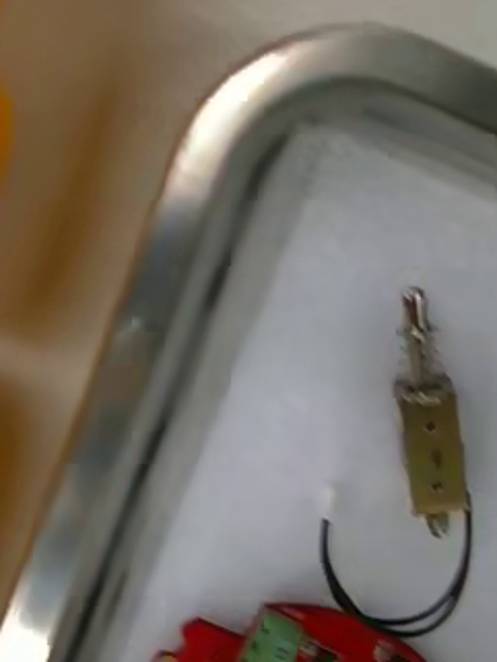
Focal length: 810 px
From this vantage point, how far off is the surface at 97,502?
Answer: Approximately 0.180 m.
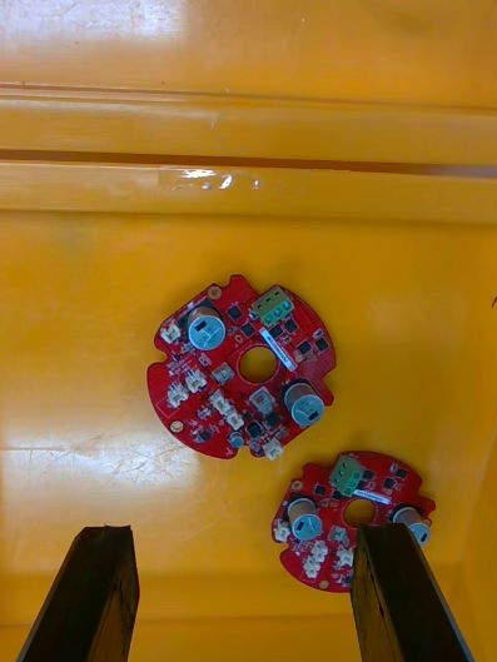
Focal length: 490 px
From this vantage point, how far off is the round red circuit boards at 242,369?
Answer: Approximately 0.244 m.
